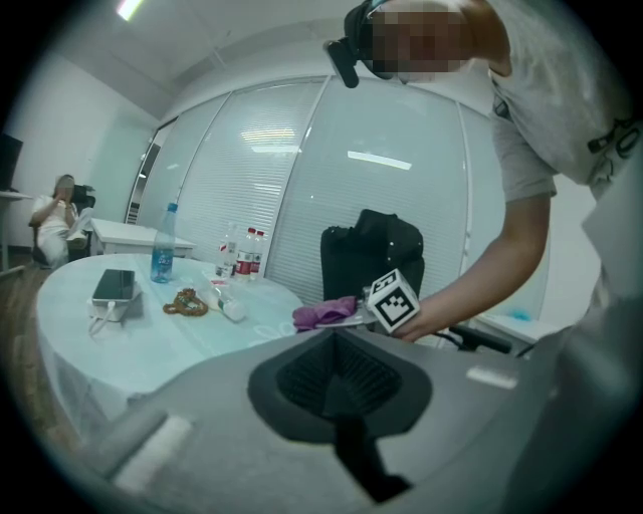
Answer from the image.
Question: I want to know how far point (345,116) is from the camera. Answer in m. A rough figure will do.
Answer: 0.84 m.

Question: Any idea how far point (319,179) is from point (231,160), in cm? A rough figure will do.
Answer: 75 cm.

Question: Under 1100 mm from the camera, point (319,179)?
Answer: Yep.

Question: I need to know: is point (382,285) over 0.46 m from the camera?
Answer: Nope.

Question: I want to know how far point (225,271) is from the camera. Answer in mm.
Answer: 543 mm.

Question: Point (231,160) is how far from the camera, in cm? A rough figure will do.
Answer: 94 cm.

